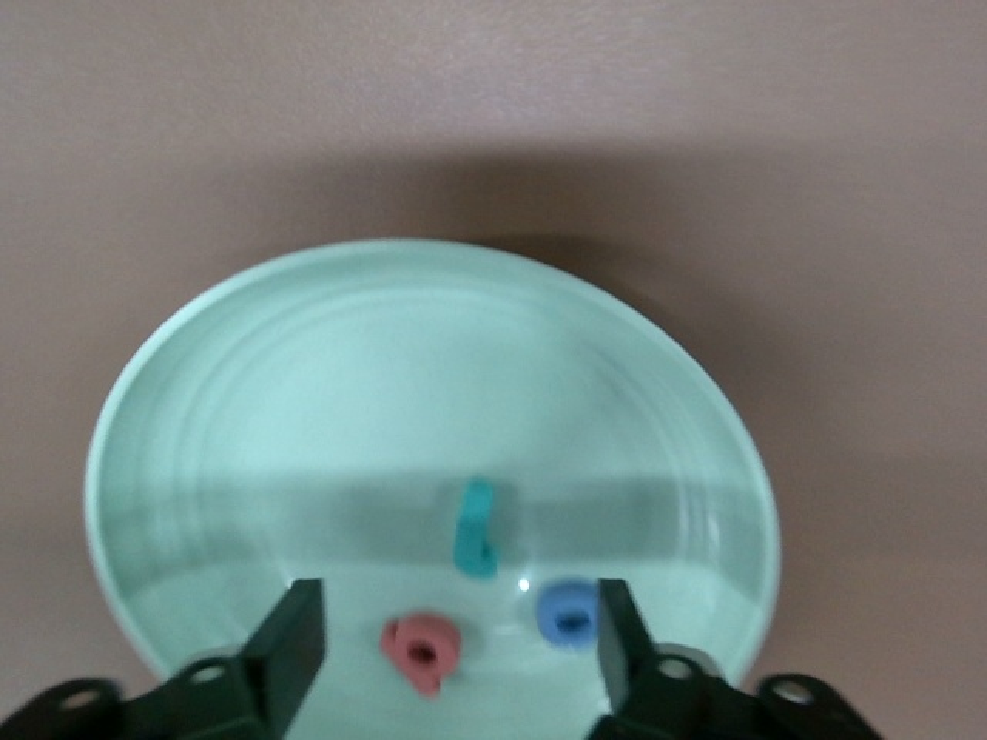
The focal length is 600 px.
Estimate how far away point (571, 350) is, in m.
0.164
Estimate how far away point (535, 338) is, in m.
0.164
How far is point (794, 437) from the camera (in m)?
0.177
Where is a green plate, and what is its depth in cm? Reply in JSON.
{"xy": [309, 353], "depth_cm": 17.1}
